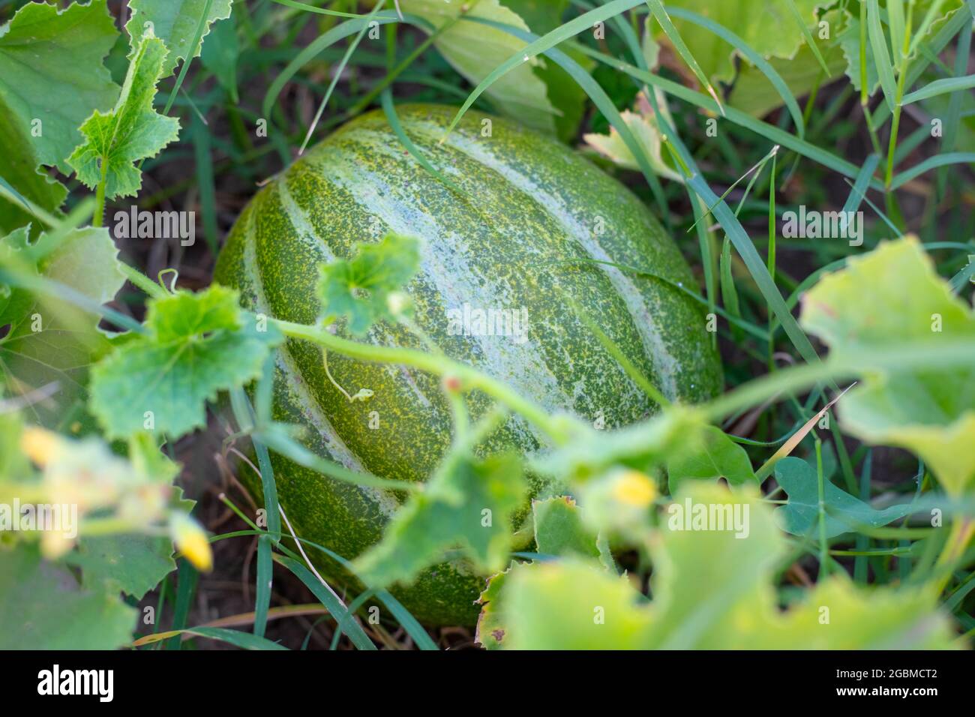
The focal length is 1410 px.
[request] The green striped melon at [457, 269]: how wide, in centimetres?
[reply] 20.8 cm.
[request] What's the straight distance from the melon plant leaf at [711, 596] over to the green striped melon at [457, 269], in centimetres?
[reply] 24.5 cm.
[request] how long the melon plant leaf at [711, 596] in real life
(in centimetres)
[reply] 15.1 cm.
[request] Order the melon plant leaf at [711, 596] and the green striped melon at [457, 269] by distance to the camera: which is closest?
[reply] The melon plant leaf.
